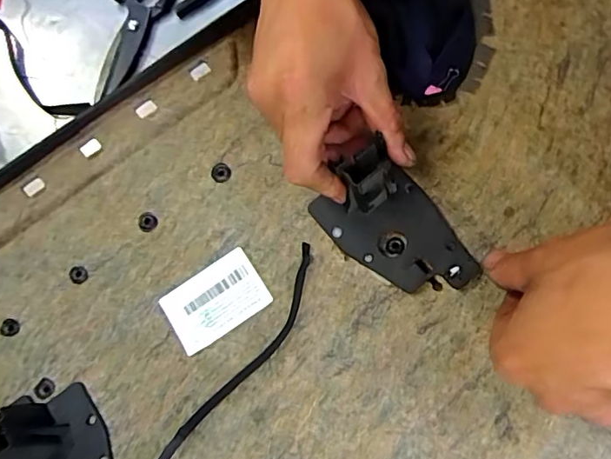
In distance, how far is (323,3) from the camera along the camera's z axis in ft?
0.985

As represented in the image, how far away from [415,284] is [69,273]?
247 mm

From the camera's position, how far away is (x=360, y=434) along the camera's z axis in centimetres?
29.7

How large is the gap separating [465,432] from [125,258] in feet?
0.866

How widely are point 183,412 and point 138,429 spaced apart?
3.3 centimetres

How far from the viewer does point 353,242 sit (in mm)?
343

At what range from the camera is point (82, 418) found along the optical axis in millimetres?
347

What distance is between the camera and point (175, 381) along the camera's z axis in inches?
13.59

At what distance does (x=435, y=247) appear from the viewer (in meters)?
0.327

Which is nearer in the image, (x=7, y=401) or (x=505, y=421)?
(x=505, y=421)

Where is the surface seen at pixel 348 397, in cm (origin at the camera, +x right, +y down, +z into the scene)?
(2.7, 10.6, 30.8)

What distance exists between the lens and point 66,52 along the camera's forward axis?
1.620ft

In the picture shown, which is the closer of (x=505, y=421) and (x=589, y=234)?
(x=589, y=234)

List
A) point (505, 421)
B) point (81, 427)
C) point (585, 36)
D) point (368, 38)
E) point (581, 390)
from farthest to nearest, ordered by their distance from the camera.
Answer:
point (81, 427)
point (368, 38)
point (505, 421)
point (585, 36)
point (581, 390)

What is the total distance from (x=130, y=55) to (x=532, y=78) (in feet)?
1.105

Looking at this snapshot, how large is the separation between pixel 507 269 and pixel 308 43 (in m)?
0.164

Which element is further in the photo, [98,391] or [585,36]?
[98,391]

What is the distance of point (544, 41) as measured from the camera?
284 millimetres

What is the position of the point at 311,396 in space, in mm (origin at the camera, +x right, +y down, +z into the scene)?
(4, 106, 315)

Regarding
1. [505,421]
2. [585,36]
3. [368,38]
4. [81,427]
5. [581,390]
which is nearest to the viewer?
[581,390]

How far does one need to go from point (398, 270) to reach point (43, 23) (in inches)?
15.96

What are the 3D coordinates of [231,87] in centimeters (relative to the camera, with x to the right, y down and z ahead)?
(-5.4, -10.5, 40.2)

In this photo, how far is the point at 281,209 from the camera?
37.8cm
